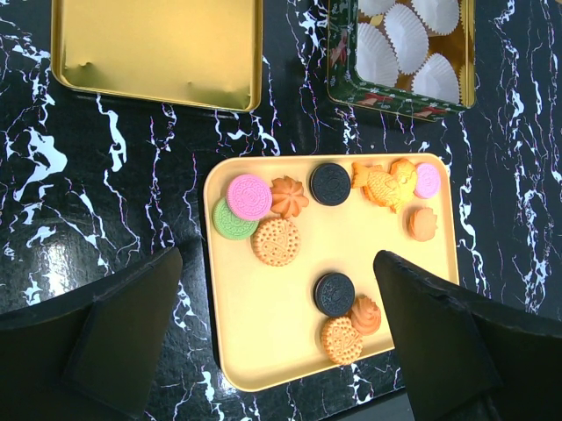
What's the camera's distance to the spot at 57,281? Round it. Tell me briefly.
The spot at 57,281 has a depth from the camera of 27 centimetres.
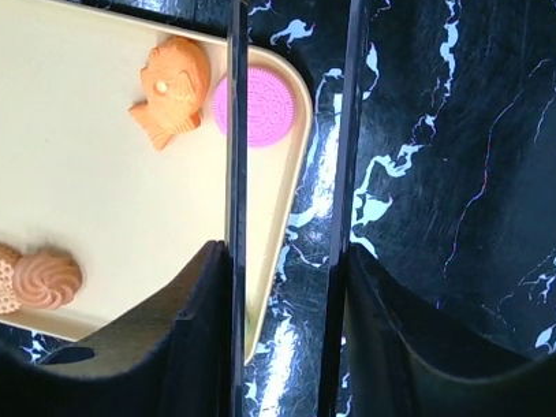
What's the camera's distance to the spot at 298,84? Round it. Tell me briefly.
The spot at 298,84 has a depth from the camera of 27 centimetres.
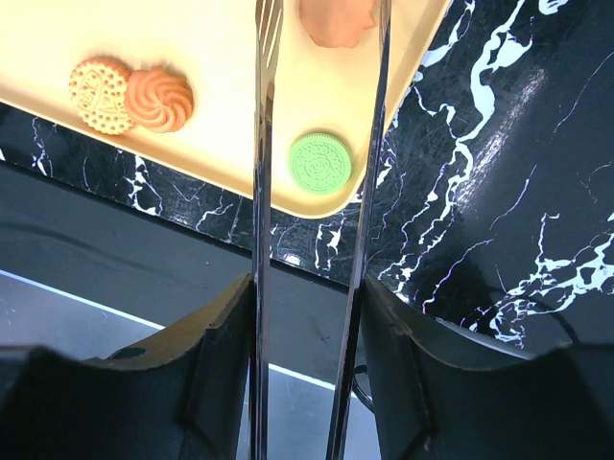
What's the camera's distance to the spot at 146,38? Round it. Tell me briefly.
The spot at 146,38 has a depth from the camera of 23 centimetres.
